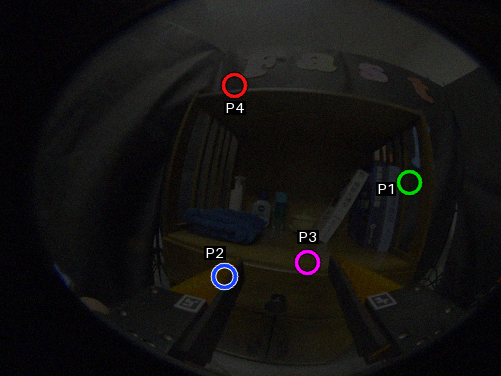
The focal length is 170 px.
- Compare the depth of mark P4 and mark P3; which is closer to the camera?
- Should be mark P3.
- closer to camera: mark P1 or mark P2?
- Mark P2, by the look of it.
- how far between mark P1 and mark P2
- ~31 inches
